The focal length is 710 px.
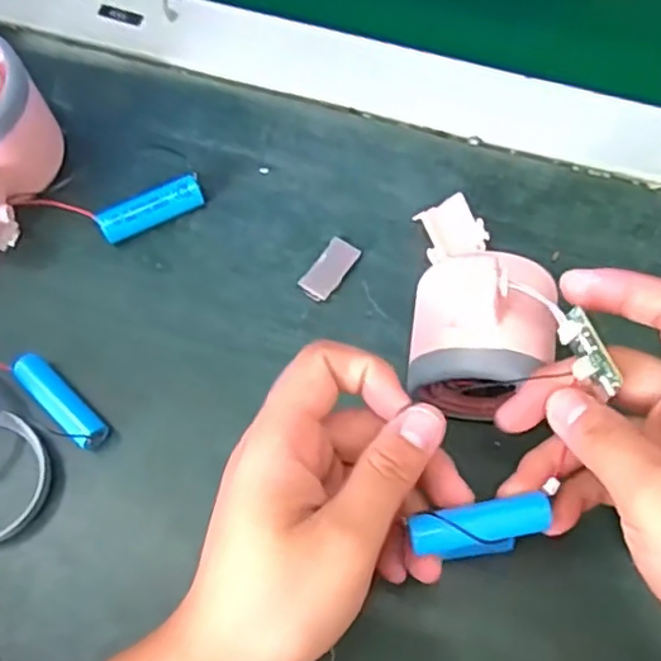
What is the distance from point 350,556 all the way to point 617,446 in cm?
9.0

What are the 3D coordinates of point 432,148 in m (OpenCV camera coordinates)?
(0.051, -0.086, 0.369)

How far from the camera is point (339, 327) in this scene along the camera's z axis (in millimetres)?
338

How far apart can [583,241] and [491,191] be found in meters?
0.050

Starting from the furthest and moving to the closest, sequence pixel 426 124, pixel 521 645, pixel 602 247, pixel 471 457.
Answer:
pixel 426 124, pixel 602 247, pixel 471 457, pixel 521 645

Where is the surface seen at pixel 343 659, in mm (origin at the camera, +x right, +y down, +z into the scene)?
(5, 135, 273)

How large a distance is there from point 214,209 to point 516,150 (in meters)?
0.152

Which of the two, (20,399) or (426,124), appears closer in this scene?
(20,399)

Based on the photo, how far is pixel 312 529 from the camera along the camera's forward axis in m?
0.210

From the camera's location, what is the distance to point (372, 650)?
0.900 feet

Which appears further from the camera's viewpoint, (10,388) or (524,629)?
(10,388)

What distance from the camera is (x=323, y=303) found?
338mm

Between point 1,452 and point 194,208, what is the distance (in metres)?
0.143

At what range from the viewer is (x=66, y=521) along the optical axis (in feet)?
0.999

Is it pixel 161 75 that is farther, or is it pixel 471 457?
pixel 161 75

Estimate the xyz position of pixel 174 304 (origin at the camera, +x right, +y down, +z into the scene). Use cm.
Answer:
(-7.3, -1.0, 34.5)

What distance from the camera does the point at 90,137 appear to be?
0.377 m

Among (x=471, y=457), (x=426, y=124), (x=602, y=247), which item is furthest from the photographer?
(x=426, y=124)

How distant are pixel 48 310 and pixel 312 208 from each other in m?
0.132

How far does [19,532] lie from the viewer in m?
0.301

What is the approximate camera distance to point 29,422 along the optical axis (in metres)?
0.312

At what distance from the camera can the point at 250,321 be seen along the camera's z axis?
33.8 centimetres

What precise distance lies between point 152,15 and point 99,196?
108 mm
